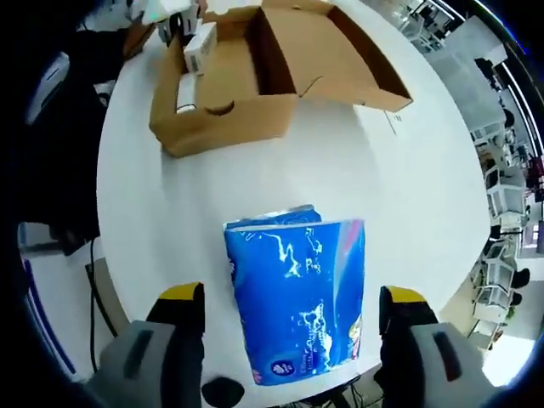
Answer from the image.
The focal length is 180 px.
What is the depth value of the spot at (177, 110)? A rough figure will do. Answer in a sentence.
The estimated depth of the spot at (177, 110) from the camera is 19 cm.
Give me the depth of the spot at (179, 206). A rough figure will do. Answer in a sentence.
Looking through the camera, the spot at (179, 206) is about 21 cm away.
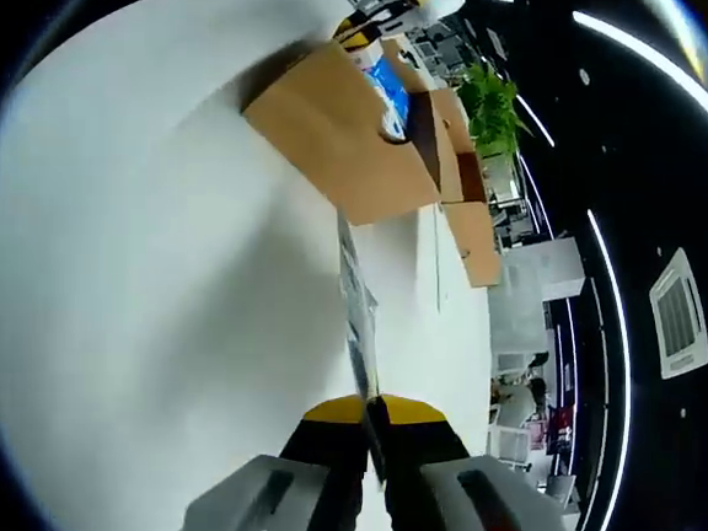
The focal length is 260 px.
What is the depth value of the spot at (500, 444)? A rough figure will do. Answer in a sentence.
The estimated depth of the spot at (500, 444) from the camera is 157 cm.
Give me the depth of the spot at (343, 191). A rough figure will do. Answer in a sentence.
Looking through the camera, the spot at (343, 191) is about 22 cm away.
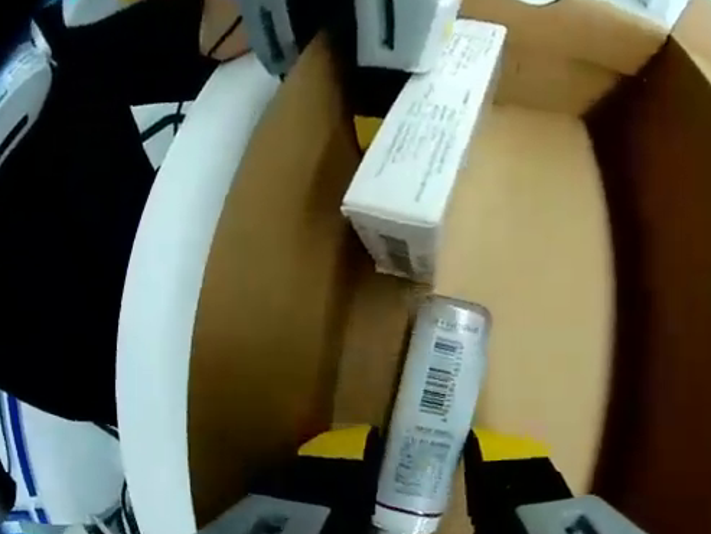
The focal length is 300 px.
What is the depth value of the spot at (485, 464)? A rough figure will do. Answer in a sentence.
The estimated depth of the spot at (485, 464) from the camera is 7 cm.
Give me the depth of the spot at (388, 368). A rough figure will do. Answer in a sentence.
Looking through the camera, the spot at (388, 368) is about 13 cm away.
